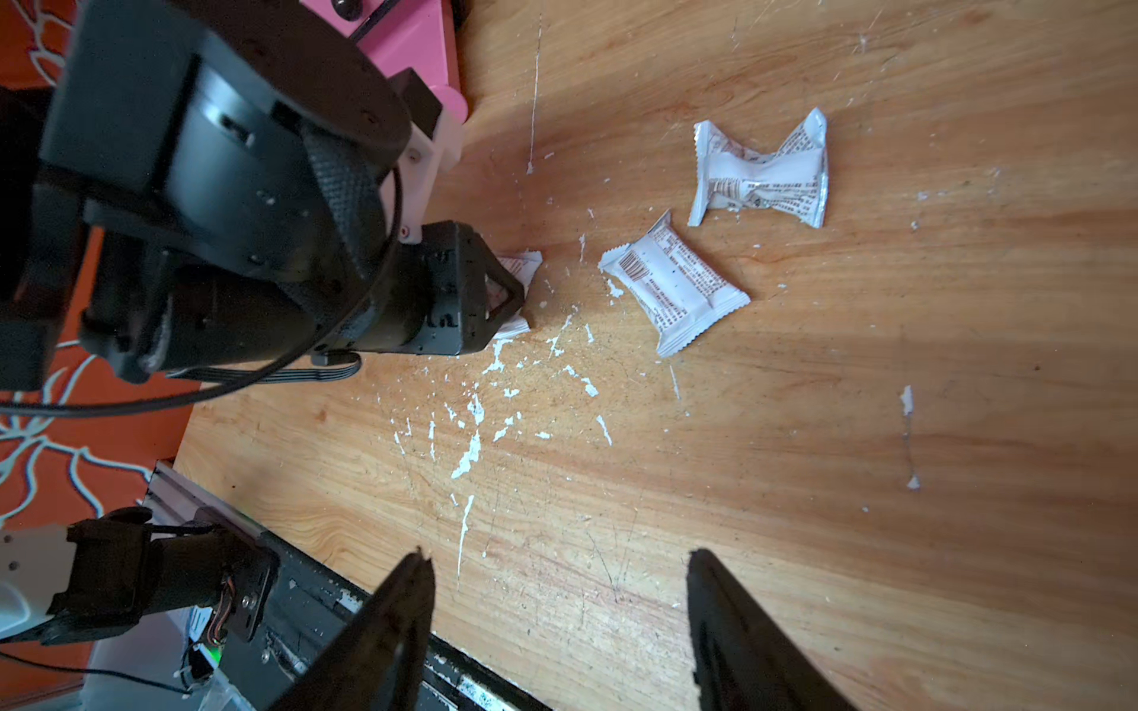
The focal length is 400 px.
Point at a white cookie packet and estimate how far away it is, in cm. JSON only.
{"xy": [685, 297], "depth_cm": 22.4}
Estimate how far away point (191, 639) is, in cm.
42.1
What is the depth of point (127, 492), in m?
0.59
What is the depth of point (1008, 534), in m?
0.15
